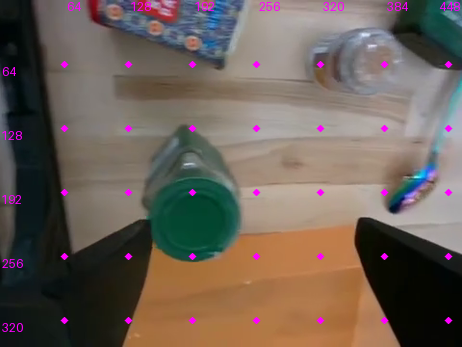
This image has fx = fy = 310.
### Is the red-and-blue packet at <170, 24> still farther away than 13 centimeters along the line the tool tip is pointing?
No.

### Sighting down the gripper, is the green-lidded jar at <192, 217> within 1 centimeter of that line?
No.

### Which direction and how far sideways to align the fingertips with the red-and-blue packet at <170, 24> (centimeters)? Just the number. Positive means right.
-4

